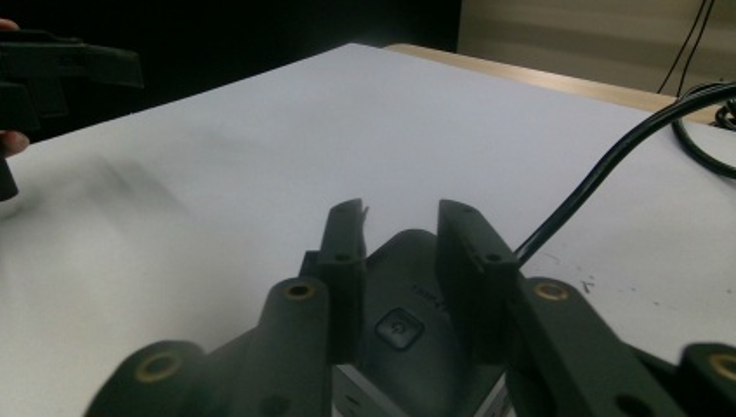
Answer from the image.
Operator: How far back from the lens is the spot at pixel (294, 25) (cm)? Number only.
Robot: 77.2
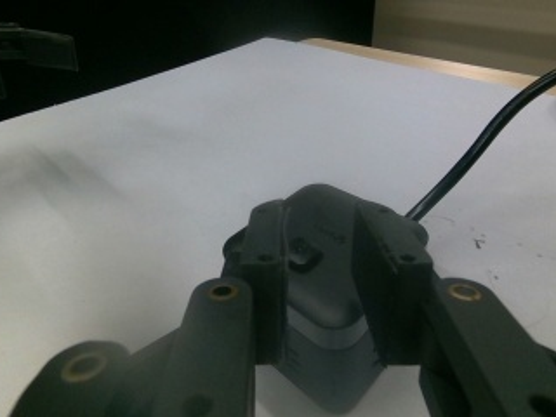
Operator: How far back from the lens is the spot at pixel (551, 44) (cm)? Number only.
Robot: 111.8
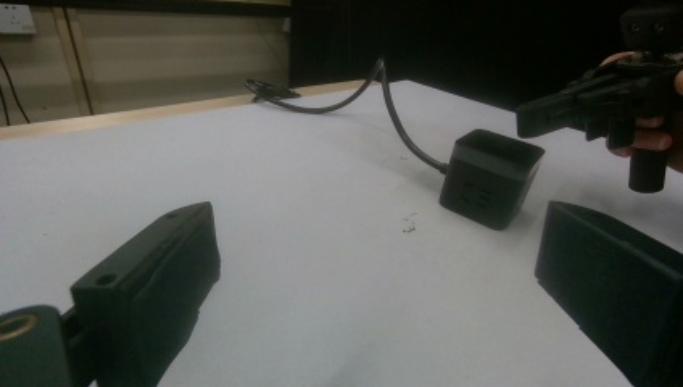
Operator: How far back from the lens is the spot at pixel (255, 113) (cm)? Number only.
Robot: 43.9
